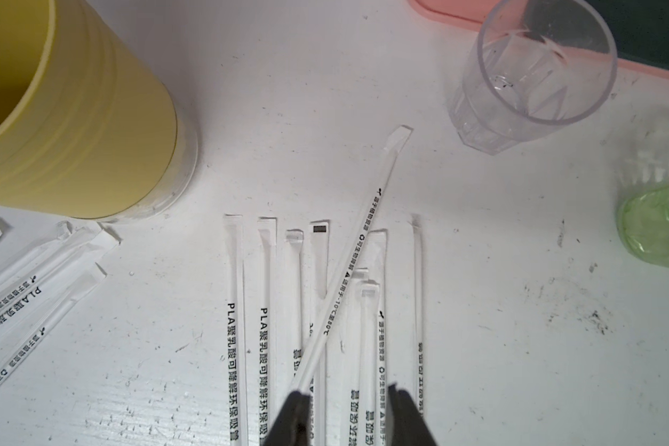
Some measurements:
how far sideways is the pale yellow cylindrical plastic cup @ (13, 139) from the tool tip -> 5.1 inches to the left
gap between jaw tips and the gripped straw @ (397, 139)? -> 9.0 inches
What vertical jog, in the gripper's frame, puts the fingertips in line with the pale yellow cylindrical plastic cup @ (13, 139)? -> 1.8 inches up
